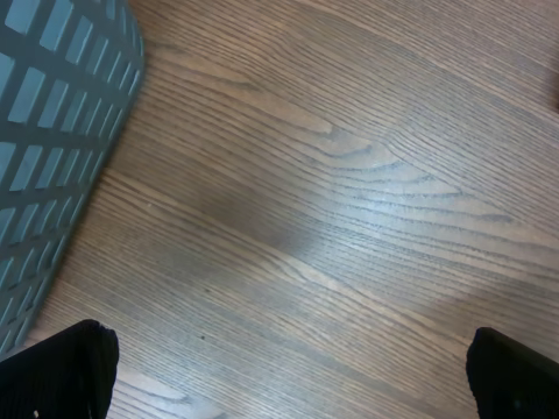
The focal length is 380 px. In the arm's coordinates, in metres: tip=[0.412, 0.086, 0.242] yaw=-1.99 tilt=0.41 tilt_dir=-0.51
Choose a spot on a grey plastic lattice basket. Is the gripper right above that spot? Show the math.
Grey plastic lattice basket: at (28, 64)
Spot straight below the gripper: (276, 233)
Offset right in the image ~ -0.112 m
Offset up in the image ~ 0.095 m
Image right, in the arm's axes = (cos(yaw), sin(yaw)) = (cos(-1.99), sin(-1.99)) = (-0.407, -0.913)
Image up, in the arm's axes = (-sin(yaw), cos(yaw)) = (0.913, -0.407)
Move = offset right * image right + offset up * image up = -0.112 * (-0.407, -0.913) + 0.095 * (0.913, -0.407) = (0.132, 0.064) m
Target = tip + move = (0.412, 0.086) + (0.132, 0.064) = (0.544, 0.150) m
Length of the move = sqrt(0.132**2 + 0.064**2) = 0.147 m
Lined up (within 0.02 m)? 0.147 >= 0.02, so no
